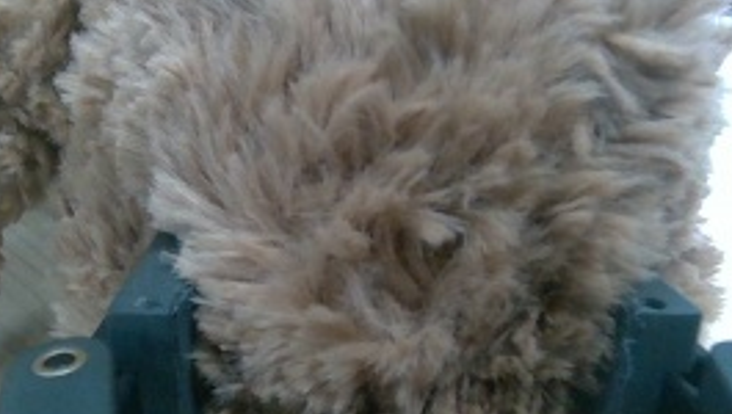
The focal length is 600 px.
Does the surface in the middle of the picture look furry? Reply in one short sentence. Yes, it looks furry.
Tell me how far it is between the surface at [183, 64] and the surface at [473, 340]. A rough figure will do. The straight-line distance between the surface at [183, 64] and the surface at [473, 340] is 51 mm.
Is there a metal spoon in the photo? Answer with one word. No
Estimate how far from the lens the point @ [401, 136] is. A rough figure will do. From where the picture was taken, the point @ [401, 136] is about 75 mm away.
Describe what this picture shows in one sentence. A close-up of something covered in fluffy light brown fur, like a plush toy, with dark blue-green gripper parts at the lower left and lower right.
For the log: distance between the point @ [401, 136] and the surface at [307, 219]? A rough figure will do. The point @ [401, 136] and the surface at [307, 219] sit about 15 mm from each other.
